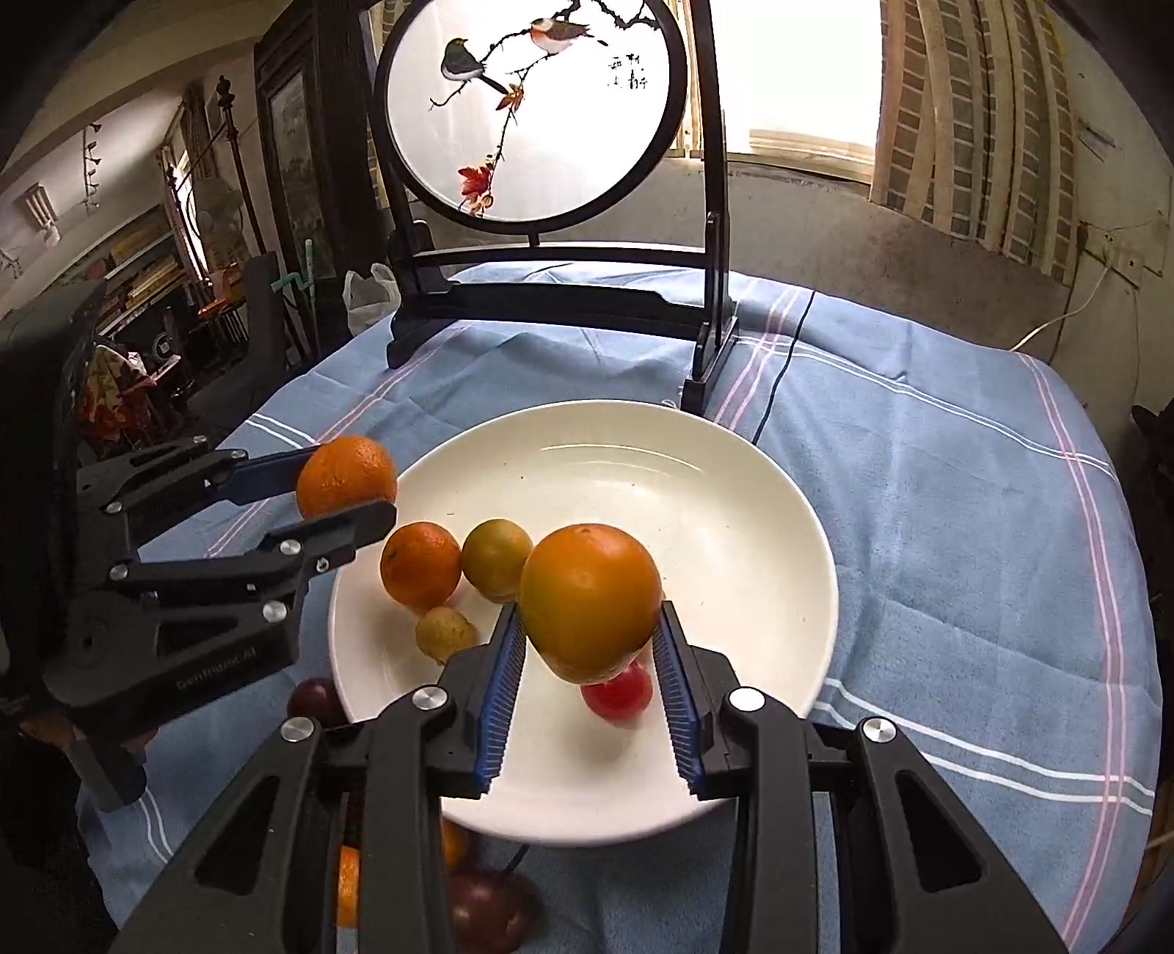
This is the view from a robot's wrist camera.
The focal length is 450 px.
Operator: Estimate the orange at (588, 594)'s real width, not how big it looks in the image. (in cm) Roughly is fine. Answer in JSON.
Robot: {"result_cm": 4}
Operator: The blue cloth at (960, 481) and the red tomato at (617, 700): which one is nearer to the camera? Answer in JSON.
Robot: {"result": "red tomato"}
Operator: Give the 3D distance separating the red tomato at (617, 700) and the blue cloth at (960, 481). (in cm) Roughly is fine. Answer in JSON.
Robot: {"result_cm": 29}
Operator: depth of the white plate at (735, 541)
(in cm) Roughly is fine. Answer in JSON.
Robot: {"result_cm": 24}
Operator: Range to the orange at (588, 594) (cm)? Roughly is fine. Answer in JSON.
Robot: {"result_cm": 10}
